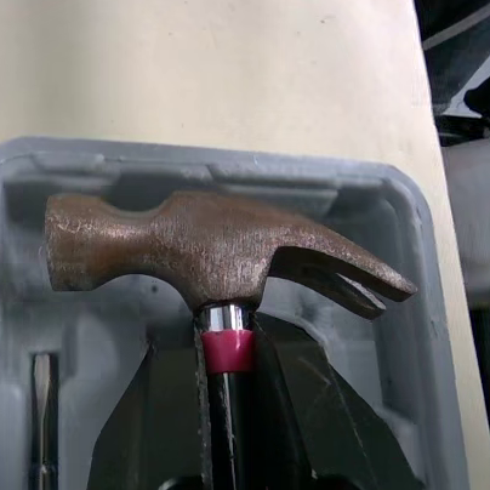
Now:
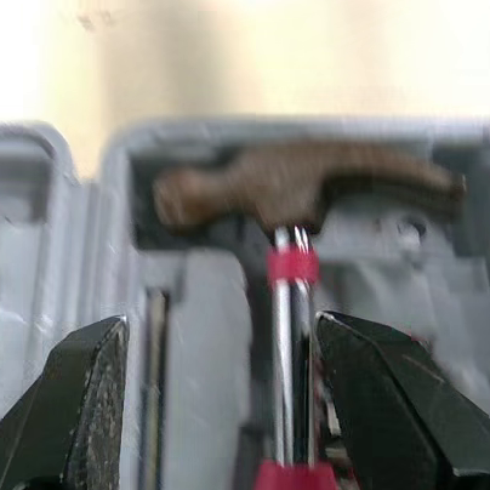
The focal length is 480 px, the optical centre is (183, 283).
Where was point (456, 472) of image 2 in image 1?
on the gripper
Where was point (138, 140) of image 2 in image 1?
[16, 166]
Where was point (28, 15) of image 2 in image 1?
out of view
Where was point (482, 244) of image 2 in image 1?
hidden
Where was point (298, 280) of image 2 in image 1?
moved
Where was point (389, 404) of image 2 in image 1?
on the gripper
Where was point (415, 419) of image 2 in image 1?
on the gripper
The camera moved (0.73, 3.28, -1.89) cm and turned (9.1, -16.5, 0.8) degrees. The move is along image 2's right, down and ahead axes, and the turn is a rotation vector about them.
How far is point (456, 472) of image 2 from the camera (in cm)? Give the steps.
Same point in image 1: it moves with the camera, so can't triangulate
Depth ≈ 5.7 cm
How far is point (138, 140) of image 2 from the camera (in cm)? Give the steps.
Same point in image 1: (16, 166)
Lens distortion: small
With the camera's turn undone = (16, 166) rotated by (-9.1, 16.5, -0.8) degrees = (162, 250)
Shift in y = 250 - 140 = 110 px
Pixels from centre = 250 - 283 = -33 px
Depth = (focal length · move down - pixels from centre · move ahead) / shift = (480 · 3.28 - (-33) · (-1.89)) / 110 = (1574.4 - 62.37) / 110 = 1512.03 / 110 = 13.7 cm
